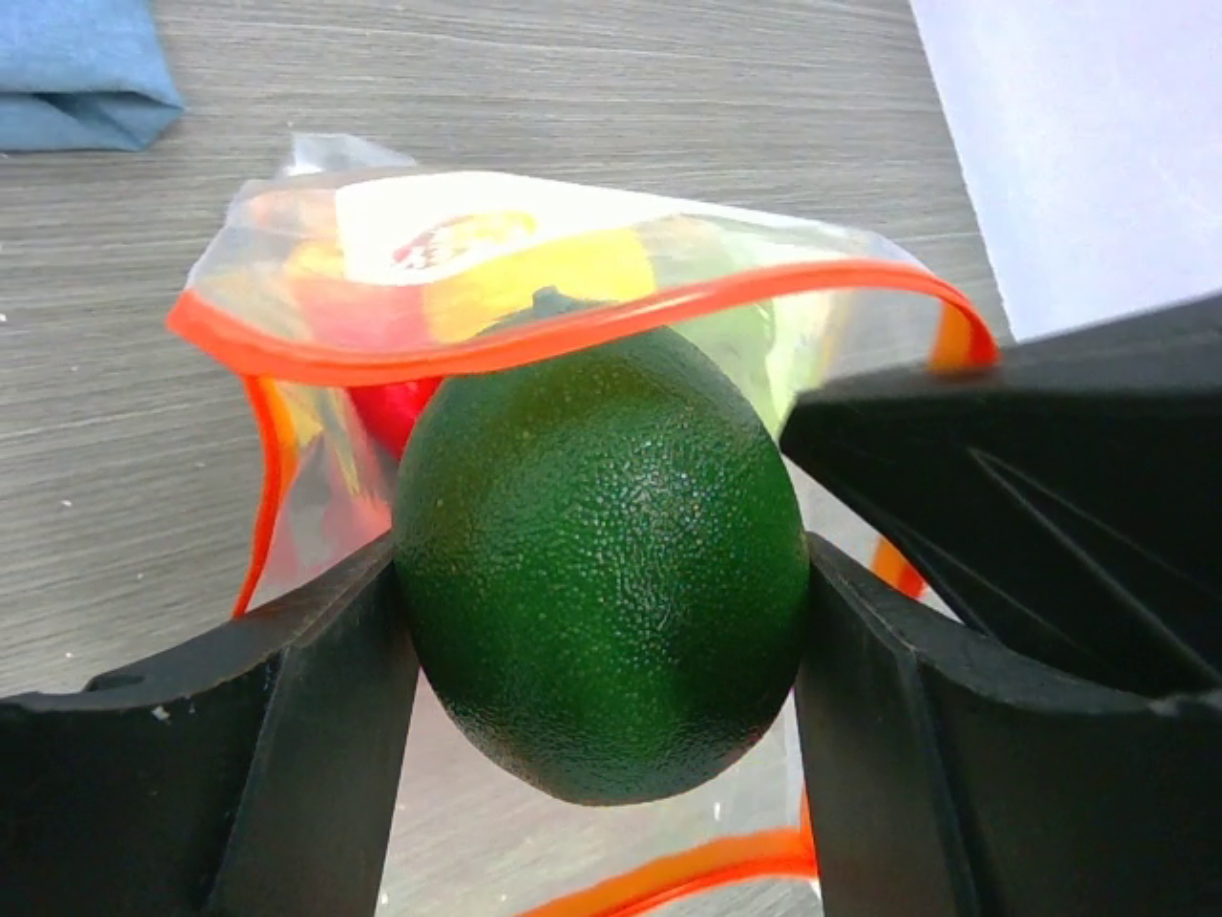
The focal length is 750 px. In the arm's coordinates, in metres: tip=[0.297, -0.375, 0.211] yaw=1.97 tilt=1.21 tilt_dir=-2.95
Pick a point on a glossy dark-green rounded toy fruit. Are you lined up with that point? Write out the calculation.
Glossy dark-green rounded toy fruit: pixel (602, 575)
Going straight down, the gripper lands at: (600, 547)
Gap right in the picture ~ -0.023 m
Gap up in the picture ~ -0.012 m
Picture right, in the arm's axes = (cos(yaw), sin(yaw)) = (cos(1.97), sin(1.97)) = (-0.389, 0.921)
Picture up, in the arm's axes = (-sin(yaw), cos(yaw)) = (-0.921, -0.389)
Move = gap right * picture right + gap up * picture up = -0.023 * (-0.389, 0.921) + (-0.012) * (-0.921, -0.389) = (0.020, -0.017) m
Target = tip + move = (0.297, -0.375) + (0.020, -0.017) = (0.317, -0.392) m
Distance to move = sqrt(0.020**2 + (-0.017)**2) = 0.026 m
Lined up (within 0.02 m)? 0.026 >= 0.02, so no
